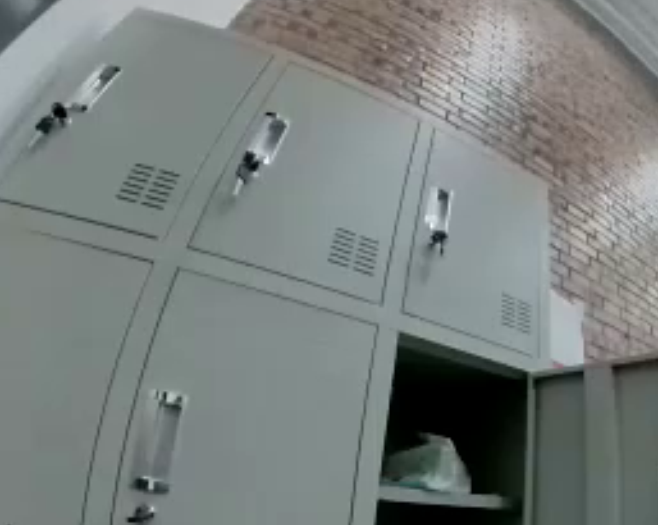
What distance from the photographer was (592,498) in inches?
14.05

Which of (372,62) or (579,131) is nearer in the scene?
(372,62)

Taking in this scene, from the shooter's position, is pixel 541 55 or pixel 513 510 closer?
pixel 513 510

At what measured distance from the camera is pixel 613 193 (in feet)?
5.647

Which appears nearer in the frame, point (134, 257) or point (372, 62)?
point (134, 257)

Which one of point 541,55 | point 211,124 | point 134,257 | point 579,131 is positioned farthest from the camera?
point 541,55

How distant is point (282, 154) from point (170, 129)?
163 mm

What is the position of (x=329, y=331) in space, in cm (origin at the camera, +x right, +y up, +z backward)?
(-0.2, -8.5, -50.2)

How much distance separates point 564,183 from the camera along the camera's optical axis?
1.587 m

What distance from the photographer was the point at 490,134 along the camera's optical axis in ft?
5.129

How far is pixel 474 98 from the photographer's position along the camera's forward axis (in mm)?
1650

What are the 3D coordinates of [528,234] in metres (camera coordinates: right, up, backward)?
(0.374, 0.074, -0.705)

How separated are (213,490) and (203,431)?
0.063 meters

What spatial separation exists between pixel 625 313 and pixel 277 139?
1522mm

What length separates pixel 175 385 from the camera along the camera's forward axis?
428mm

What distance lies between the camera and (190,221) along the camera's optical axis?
0.533 metres

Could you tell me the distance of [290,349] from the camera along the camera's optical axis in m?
0.479

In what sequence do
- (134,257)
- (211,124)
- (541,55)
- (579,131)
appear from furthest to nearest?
(541,55) → (579,131) → (211,124) → (134,257)

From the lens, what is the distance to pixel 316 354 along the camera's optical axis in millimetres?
483

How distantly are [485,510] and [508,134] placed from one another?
5.085 ft

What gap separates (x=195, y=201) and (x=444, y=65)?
1531mm

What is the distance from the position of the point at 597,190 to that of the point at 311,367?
184.3 centimetres

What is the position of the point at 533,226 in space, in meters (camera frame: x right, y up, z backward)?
(0.392, 0.092, -0.721)
